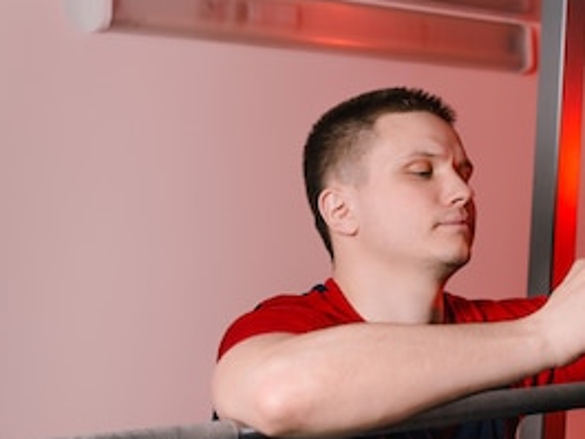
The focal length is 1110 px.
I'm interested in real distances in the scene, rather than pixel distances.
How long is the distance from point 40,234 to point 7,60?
1.01ft

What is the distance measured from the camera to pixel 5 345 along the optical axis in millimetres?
1939

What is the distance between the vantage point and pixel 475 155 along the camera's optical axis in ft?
8.48

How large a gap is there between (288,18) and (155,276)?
60 centimetres

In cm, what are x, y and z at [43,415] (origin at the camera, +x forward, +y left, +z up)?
(196, 43, -34)

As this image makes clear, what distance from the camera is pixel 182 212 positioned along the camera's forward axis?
214cm

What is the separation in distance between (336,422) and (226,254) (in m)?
1.20

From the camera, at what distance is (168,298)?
212cm

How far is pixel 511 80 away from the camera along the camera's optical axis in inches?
105

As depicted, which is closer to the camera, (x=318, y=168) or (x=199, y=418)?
(x=318, y=168)

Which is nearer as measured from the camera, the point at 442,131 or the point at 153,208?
the point at 442,131

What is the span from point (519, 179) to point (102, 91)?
106 cm

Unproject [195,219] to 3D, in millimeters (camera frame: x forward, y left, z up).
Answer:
(2158, 185, -1)

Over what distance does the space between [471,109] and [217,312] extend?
836 mm

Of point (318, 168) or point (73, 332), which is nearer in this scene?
point (318, 168)

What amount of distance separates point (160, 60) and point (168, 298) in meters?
0.45

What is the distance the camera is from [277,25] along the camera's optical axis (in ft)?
7.45

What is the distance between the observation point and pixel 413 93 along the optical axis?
1600 mm

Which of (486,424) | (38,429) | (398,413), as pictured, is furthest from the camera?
(38,429)

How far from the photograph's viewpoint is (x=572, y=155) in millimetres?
1702

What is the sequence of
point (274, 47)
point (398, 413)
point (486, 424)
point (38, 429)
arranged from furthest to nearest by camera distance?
point (274, 47) → point (38, 429) → point (486, 424) → point (398, 413)

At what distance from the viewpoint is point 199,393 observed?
2124 mm

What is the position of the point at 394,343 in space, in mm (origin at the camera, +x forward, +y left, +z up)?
(1018, -94, -114)
